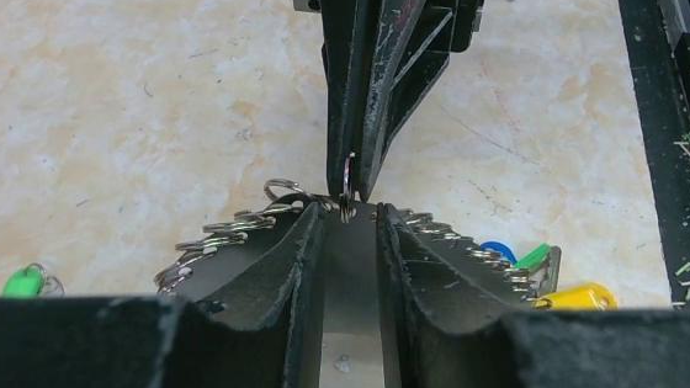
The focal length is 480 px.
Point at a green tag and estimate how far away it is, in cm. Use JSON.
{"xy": [26, 282], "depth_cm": 28.5}
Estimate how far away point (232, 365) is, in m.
0.045
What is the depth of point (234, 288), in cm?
8.3
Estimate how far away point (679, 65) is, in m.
0.358
